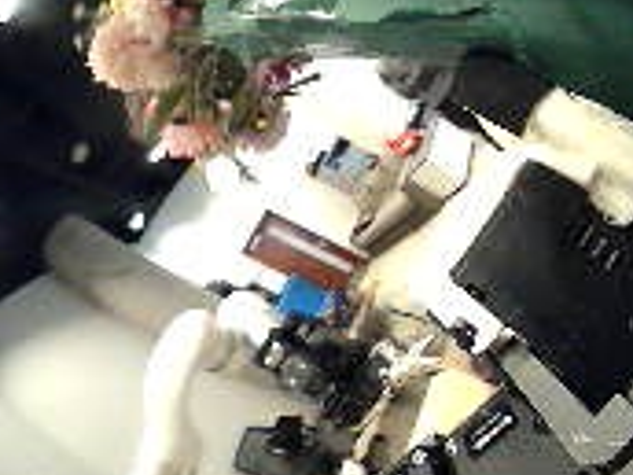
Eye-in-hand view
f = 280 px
[request] what depth is point (126, 355) at
[meters] Leave out the unit.
[reply] 1.97
[request] what depth is point (344, 270) at
[meters] Leave out the unit.
[reply] 4.38
[request] what depth is point (469, 123) at
[meters] Leave out the unit.
[reply] 1.73
[request] what depth is point (469, 182) at
[meters] Leave out the unit.
[reply] 2.63
[request] what depth is point (196, 189) at
[meters] Leave out the unit.
[reply] 4.13
